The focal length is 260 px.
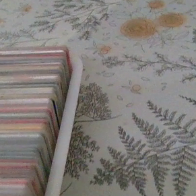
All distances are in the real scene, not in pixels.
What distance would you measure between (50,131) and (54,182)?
3.3 centimetres

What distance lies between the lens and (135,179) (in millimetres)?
188

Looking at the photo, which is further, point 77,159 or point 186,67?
point 186,67

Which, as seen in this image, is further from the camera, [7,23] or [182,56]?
[7,23]

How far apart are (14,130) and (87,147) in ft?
0.231

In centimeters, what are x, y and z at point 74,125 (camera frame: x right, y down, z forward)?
(-2.0, 2.4, 22.4)

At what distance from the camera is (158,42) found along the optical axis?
287 mm

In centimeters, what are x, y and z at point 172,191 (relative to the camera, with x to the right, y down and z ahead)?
(5.2, 6.5, 18.0)

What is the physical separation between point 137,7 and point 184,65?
115 mm

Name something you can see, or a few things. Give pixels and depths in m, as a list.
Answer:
- white tray [56, 171]: 0.150 m

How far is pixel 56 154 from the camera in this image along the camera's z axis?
0.157 m

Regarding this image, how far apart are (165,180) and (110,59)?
139mm

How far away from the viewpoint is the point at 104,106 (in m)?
0.235

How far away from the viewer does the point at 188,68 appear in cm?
25.8

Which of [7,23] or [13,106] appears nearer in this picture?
[13,106]

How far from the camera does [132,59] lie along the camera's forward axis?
273 mm

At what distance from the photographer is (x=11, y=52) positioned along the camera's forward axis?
205 mm

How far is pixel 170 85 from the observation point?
0.245m
